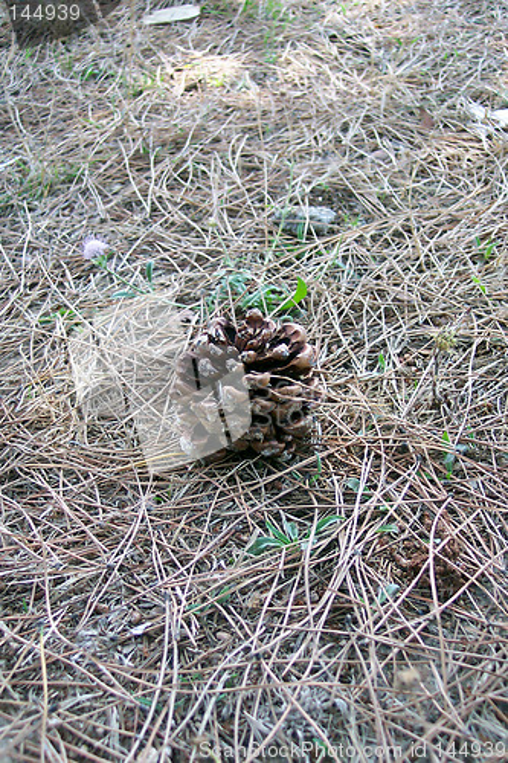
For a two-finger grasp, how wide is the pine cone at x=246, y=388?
3.6 inches

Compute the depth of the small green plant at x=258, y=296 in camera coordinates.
22.2 inches

